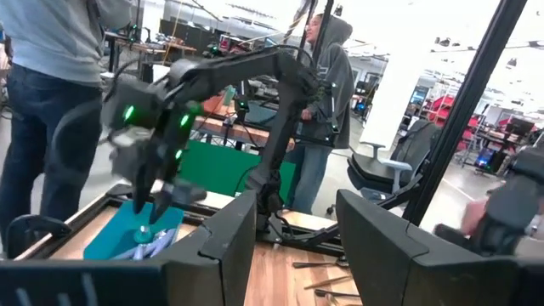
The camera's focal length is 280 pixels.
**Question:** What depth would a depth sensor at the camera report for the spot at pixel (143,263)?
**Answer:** 3.5 cm.

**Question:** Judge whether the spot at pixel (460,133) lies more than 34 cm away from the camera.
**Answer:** Yes.

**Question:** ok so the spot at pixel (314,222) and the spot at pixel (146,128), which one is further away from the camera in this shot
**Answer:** The spot at pixel (314,222).

